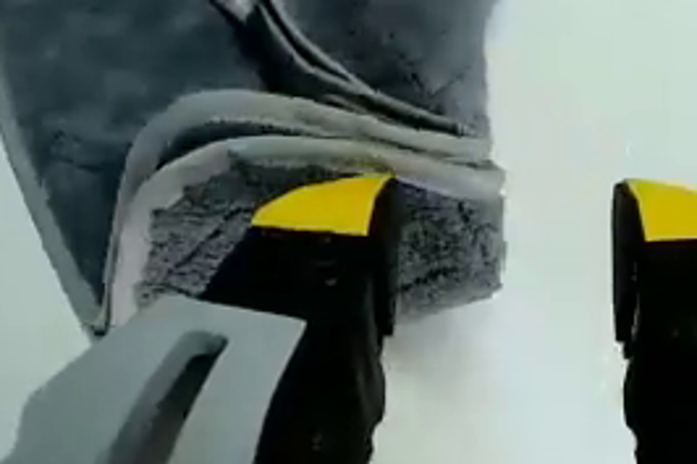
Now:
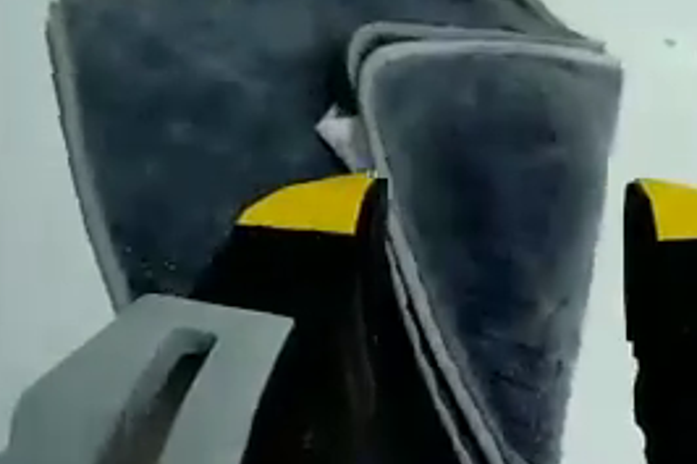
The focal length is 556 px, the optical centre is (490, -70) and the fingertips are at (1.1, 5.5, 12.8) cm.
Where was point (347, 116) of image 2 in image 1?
out of view
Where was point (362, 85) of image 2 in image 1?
out of view
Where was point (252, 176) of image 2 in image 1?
[149, 46]
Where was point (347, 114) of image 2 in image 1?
out of view
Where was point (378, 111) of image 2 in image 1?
out of view
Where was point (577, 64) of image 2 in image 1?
out of view
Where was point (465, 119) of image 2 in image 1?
out of view
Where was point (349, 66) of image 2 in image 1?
out of view
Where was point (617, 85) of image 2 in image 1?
out of view
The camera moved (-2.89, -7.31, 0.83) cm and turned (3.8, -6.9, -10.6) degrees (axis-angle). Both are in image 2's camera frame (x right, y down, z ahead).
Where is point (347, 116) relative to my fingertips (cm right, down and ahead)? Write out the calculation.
In image 1: out of view, so can't triangulate
Depth by eye ≈ 26.2 cm
Right of the camera ≈ -7.2 cm
Down from the camera ≈ 9.4 cm
From the fingertips = (right, down, depth) − fingertips = (-7.2, 9.4, 26.2) − (1.1, 5.5, 12.8) = (-8.3, 3.9, 13.4) cm
Between the fingers? no
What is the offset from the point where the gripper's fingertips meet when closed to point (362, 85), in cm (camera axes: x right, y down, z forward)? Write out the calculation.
In image 1: out of view, so can't triangulate
Depth by eye ≈ 26.5 cm
Right of the camera ≈ -6.4 cm
Down from the camera ≈ 7.8 cm
From the fingertips = (right, down, depth) − fingertips = (-6.4, 7.8, 26.5) − (1.1, 5.5, 12.8) = (-7.5, 2.3, 13.7) cm
Between the fingers? no
